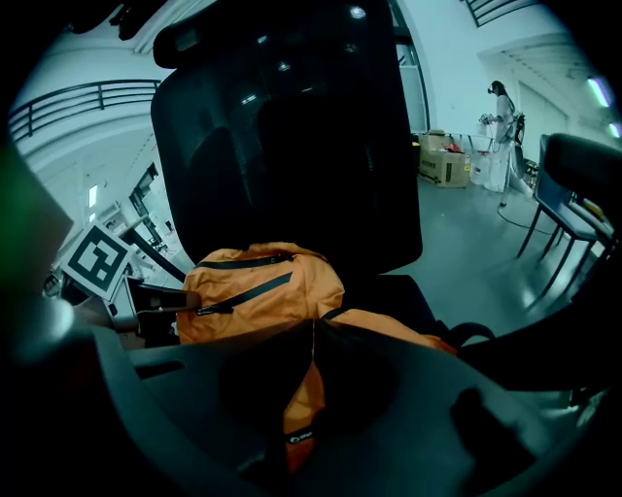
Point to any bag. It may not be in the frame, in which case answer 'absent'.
x=257, y=292
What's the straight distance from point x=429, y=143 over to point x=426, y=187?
684 millimetres
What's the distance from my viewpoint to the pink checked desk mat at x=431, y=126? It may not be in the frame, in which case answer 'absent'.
absent
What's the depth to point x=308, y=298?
205 millimetres
